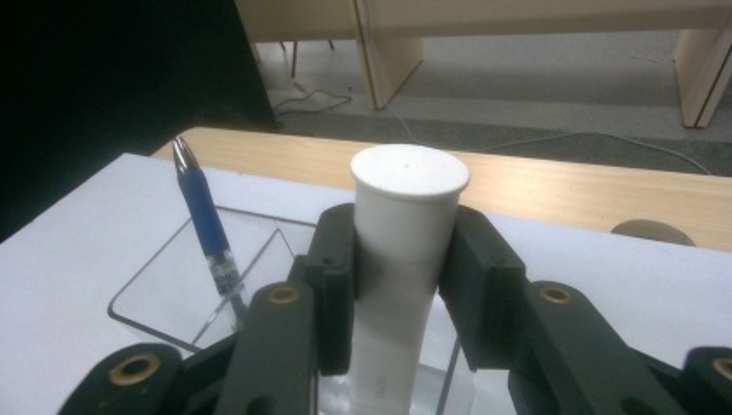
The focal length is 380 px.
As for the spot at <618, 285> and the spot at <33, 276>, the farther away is the spot at <33, 276>.
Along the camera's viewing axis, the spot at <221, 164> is 44.2 cm out.
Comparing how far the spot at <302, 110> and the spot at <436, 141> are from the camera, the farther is the spot at <302, 110>.
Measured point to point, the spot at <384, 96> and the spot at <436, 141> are 40.9 cm apart.
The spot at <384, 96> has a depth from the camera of 178.9 cm.
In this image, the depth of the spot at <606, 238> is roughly 24.2 cm.
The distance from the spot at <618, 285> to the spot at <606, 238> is 3.7 cm.
